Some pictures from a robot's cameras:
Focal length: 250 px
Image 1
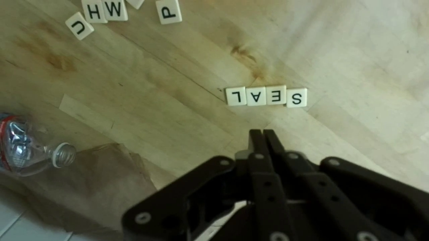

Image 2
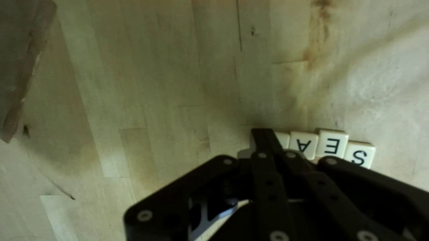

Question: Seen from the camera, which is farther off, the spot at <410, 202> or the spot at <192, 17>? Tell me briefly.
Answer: Farther: the spot at <192, 17>

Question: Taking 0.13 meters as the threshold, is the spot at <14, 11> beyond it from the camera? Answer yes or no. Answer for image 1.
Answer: yes

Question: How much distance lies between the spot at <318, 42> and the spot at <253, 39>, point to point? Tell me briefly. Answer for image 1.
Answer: ~0.054 meters

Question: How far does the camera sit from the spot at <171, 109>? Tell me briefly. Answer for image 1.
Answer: Somewhere near 0.259 meters.

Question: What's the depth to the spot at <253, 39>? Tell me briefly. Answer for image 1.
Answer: Somewhere near 0.214 meters.

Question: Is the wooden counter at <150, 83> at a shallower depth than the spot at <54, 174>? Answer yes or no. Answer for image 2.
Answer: yes

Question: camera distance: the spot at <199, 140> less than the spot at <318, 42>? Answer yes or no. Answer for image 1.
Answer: no

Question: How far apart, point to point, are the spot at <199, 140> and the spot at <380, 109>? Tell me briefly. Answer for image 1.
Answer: Around 0.182 meters.

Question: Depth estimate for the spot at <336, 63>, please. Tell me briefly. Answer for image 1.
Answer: Depth: 0.217 meters.

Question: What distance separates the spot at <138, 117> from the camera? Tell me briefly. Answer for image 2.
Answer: Around 0.184 meters.

